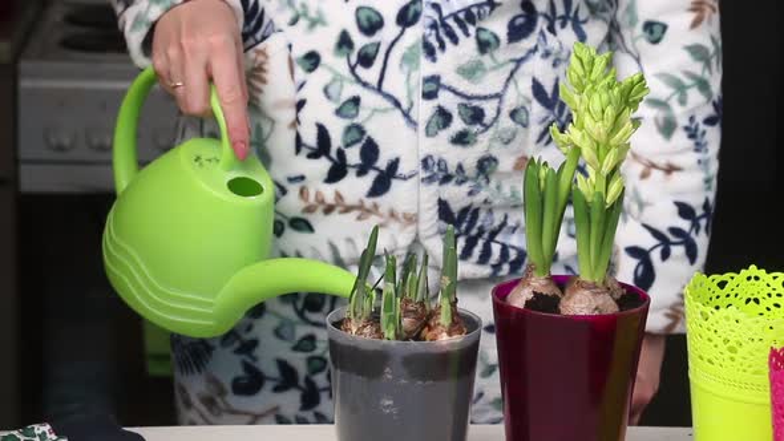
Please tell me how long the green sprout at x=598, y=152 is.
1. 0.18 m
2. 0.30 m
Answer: 1
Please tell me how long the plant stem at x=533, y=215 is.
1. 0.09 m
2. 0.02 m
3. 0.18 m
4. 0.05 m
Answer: 1
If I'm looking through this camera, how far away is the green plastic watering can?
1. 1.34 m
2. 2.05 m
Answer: 2
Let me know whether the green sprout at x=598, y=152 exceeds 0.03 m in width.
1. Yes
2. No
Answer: 1
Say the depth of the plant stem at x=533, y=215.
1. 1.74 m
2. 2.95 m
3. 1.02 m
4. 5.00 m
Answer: 1
